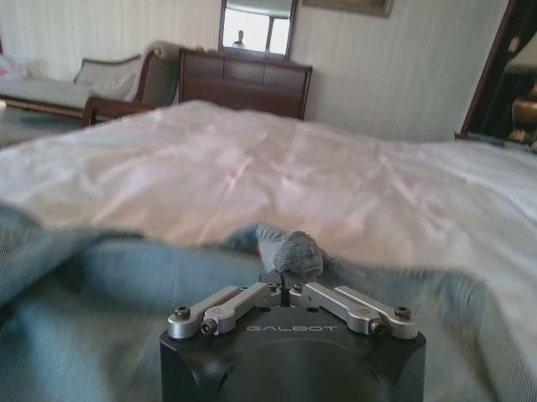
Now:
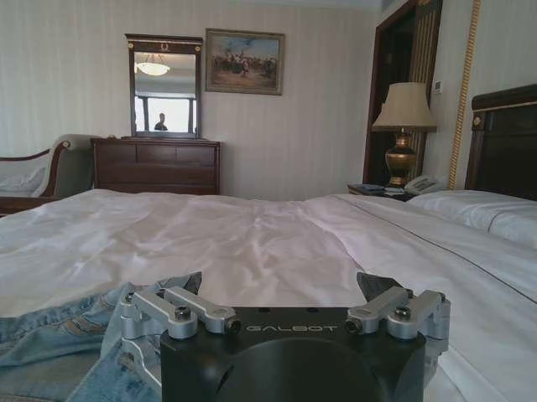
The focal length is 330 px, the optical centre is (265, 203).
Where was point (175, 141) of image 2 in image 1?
[265, 60]
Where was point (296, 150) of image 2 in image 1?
[392, 86]
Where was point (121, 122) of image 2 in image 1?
[208, 34]
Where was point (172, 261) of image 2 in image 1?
[328, 192]
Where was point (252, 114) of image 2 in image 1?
[351, 38]
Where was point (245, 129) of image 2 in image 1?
[339, 55]
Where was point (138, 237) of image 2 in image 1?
[271, 158]
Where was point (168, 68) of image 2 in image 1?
out of view
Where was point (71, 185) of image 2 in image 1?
[157, 96]
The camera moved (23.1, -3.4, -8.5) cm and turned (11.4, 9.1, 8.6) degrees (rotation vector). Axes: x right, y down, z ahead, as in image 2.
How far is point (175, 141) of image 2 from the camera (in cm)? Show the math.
Same point in image 1: (265, 60)
Lens distortion: small
Without the rotation = (265, 60) rotated by (-11.4, -9.1, -8.6) degrees = (198, 136)
Disparity in x = 198 - 175 = 23 px
Pixels from centre = 198 - 265 = -67 px
Depth = (focal length × move right - pixels from centre × move ahead) / disparity = (330 × 23.1 - (-67) × (-8.5)) / 23 = (7623 - 569.5) / 23 = 7053.5 / 23 = 306.7 cm
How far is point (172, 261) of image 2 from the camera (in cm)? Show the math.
Same point in image 1: (328, 192)
Lens distortion: small
Without the rotation = (328, 192) rotated by (-11.4, -9.1, -8.6) degrees = (278, 252)
Disparity in x = 278 - 172 = 106 px
Pixels from centre = 278 - 265 = 13 px
Depth = (focal length × move right - pixels from centre × move ahead) / disparity = (330 × 23.1 - 13 × (-8.5)) / 106 = (7623 - (-110.5)) / 106 = 7733.5 / 106 = 73.0 cm
